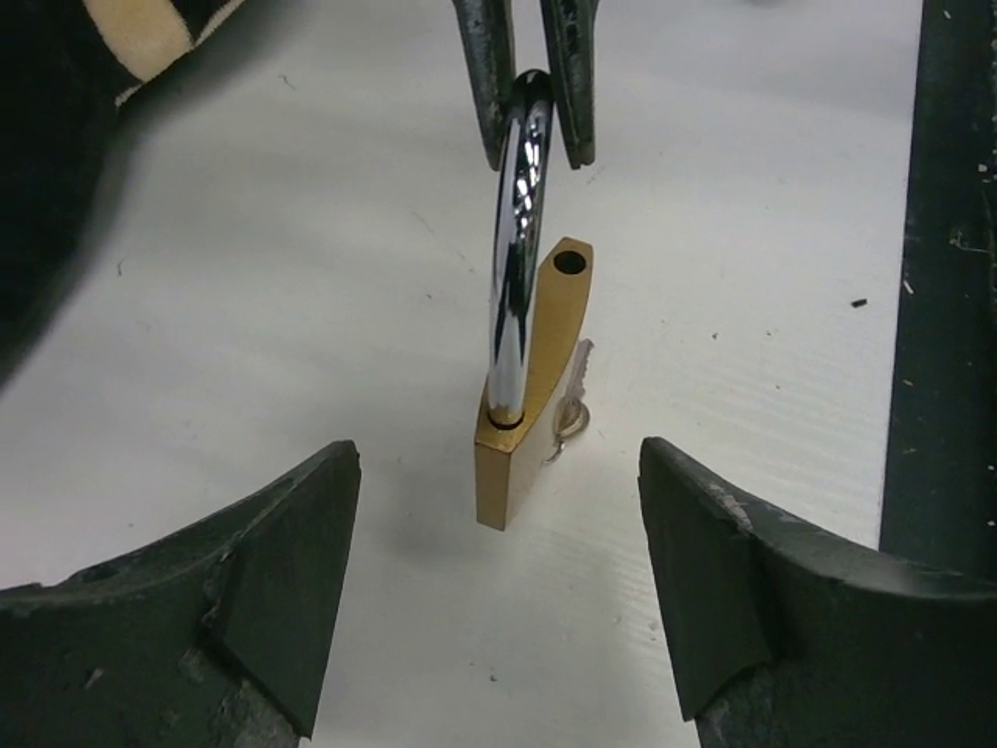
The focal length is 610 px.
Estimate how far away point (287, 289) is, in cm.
24.9
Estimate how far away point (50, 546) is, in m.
0.198
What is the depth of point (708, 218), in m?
0.257
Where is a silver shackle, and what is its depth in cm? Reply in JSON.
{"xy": [531, 108], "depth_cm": 9.9}
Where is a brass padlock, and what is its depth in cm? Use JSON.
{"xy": [531, 412], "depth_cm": 14.1}
